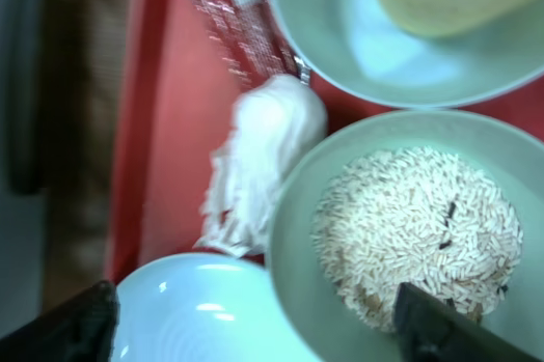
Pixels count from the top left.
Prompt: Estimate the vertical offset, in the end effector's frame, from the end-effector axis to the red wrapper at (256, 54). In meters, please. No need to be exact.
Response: Move 0.05 meters up.

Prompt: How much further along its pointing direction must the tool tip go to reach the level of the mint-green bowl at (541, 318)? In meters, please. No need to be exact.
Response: About 0.03 meters, forward only.

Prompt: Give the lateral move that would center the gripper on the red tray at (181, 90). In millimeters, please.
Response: Should be 46 millimeters to the left.

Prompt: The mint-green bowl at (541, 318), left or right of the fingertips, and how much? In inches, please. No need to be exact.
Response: It's 4 inches to the right.

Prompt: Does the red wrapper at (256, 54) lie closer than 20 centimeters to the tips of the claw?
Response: yep

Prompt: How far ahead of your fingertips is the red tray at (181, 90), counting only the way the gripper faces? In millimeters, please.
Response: 134 millimeters from the fingertips.

